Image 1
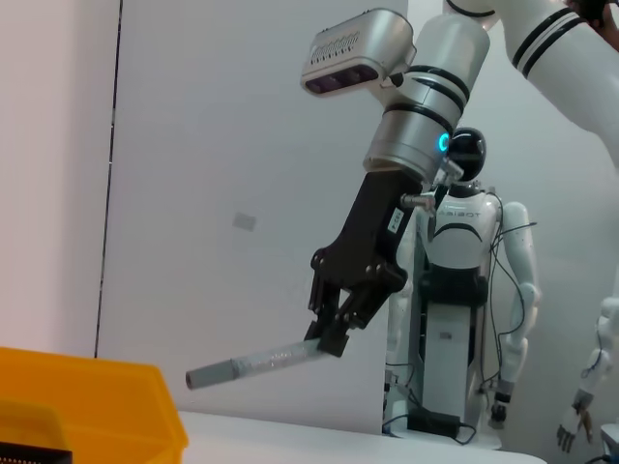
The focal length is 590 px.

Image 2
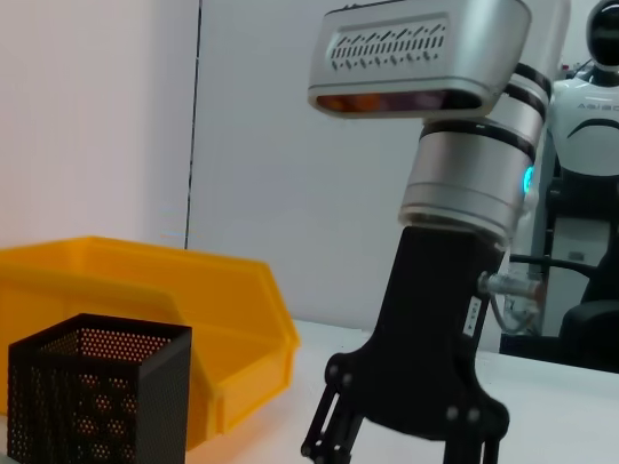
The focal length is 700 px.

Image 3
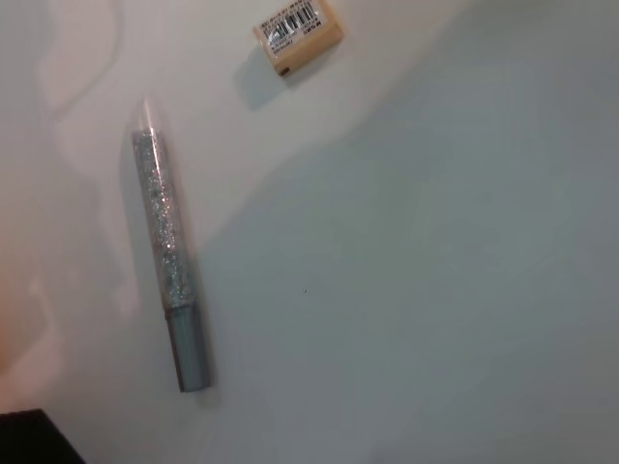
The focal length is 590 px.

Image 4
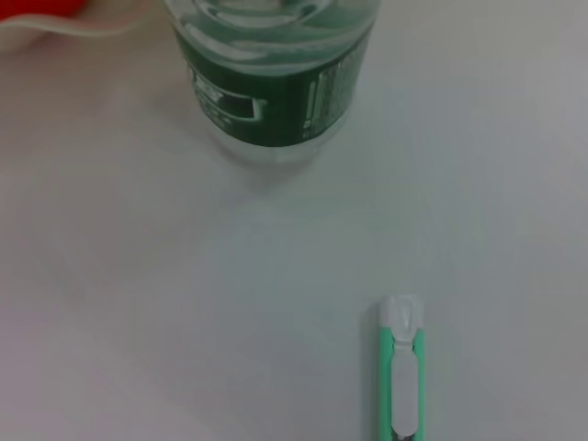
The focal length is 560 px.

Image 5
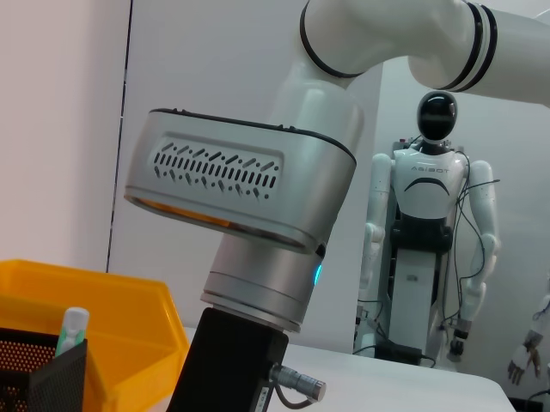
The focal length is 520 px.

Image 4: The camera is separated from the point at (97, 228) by 21.7 centimeters.
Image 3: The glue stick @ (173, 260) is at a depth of 24.0 centimeters.
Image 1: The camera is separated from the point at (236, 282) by 78.5 centimeters.
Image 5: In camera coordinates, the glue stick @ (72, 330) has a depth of 33.8 centimeters.
